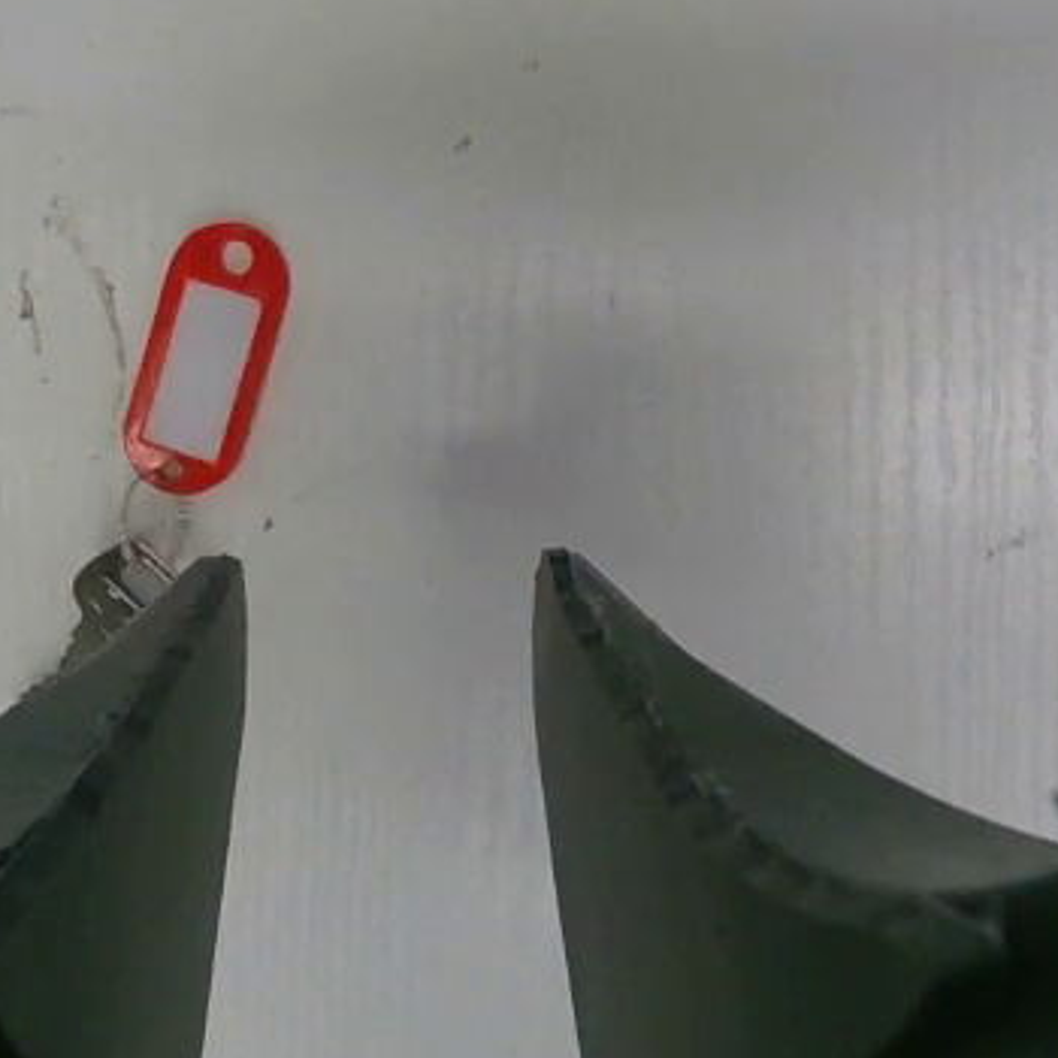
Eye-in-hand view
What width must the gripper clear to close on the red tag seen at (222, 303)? 0.022 meters.
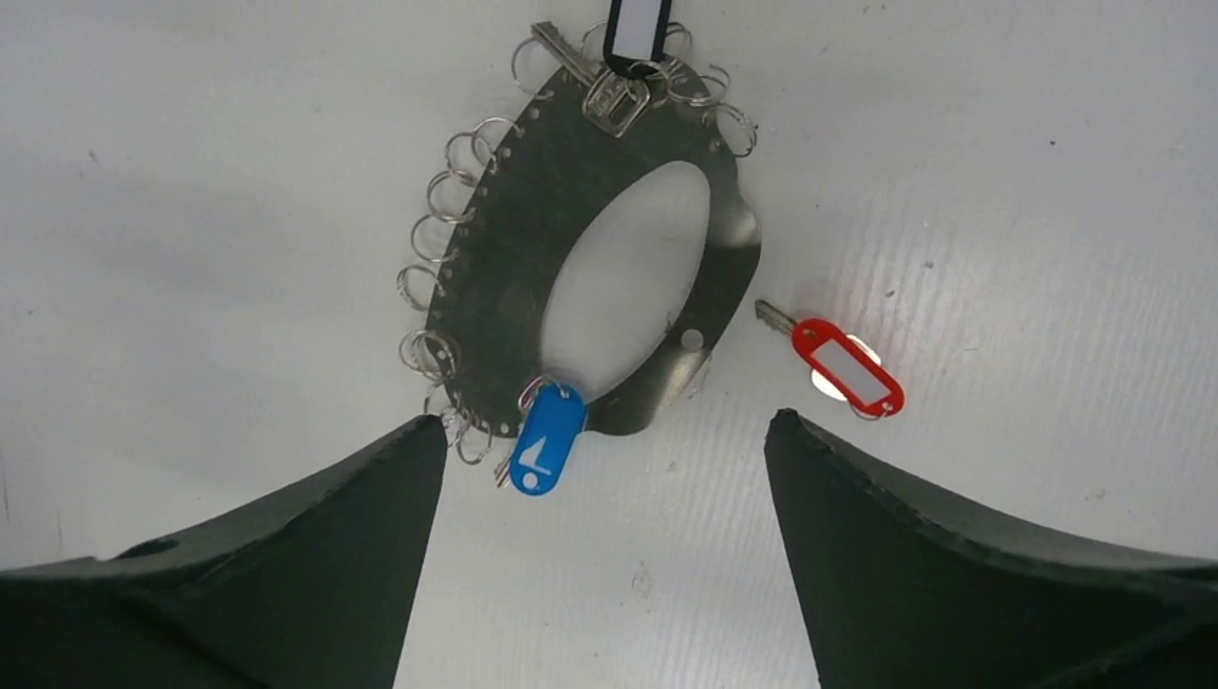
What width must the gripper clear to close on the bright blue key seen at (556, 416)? 0.022 meters.
